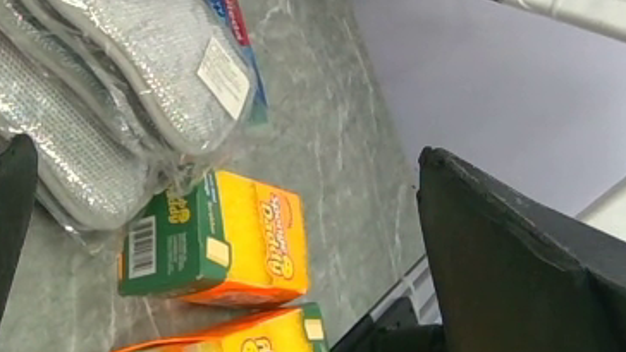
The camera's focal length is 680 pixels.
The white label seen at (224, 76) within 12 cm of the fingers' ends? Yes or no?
no

